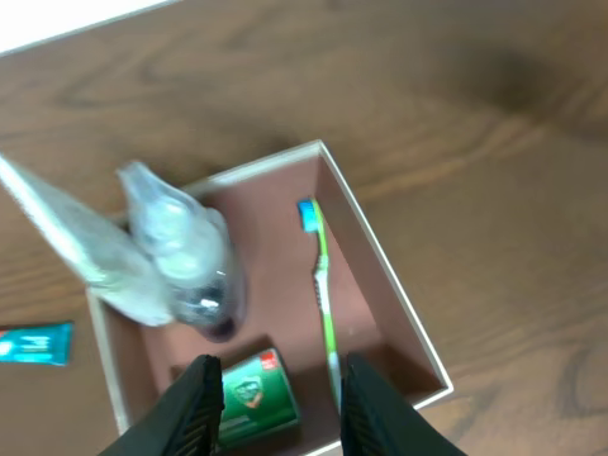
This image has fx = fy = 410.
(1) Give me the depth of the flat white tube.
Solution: 17.1 cm
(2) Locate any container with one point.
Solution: (270, 241)
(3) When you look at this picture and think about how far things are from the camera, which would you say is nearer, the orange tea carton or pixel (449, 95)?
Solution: not in view
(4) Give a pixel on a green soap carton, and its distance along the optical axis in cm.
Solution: (261, 393), 29.6 cm
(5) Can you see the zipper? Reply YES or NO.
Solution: NO
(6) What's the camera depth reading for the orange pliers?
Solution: orange pliers not visible
